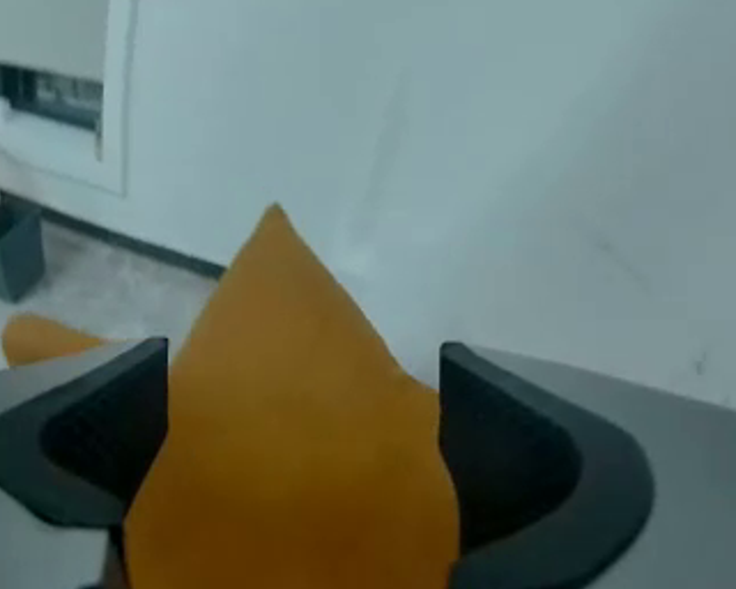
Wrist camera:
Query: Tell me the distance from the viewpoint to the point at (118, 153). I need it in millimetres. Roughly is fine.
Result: ~973 mm.
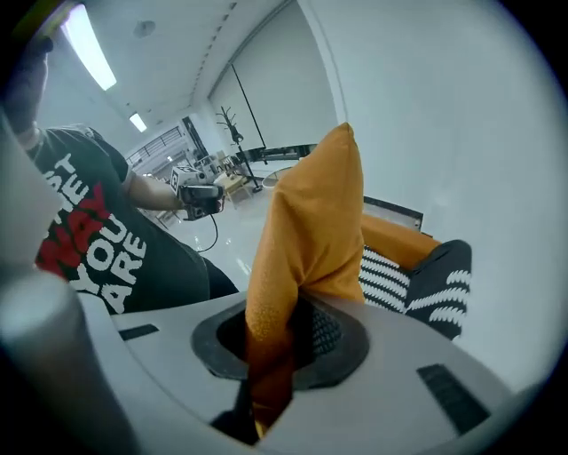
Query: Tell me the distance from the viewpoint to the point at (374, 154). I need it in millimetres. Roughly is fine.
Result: ~1013 mm.
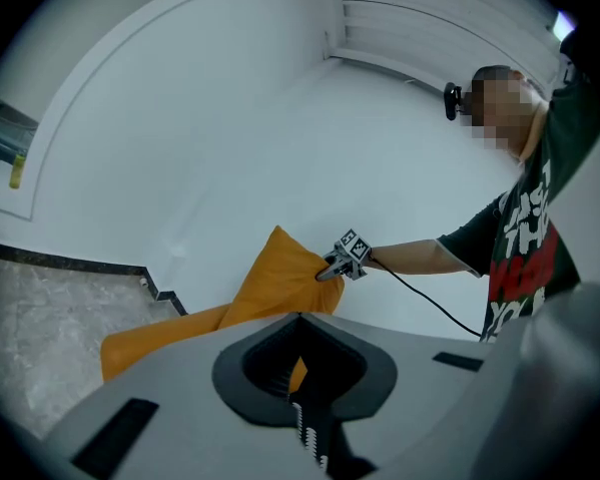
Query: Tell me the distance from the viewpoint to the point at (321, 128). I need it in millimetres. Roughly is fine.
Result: ~872 mm.
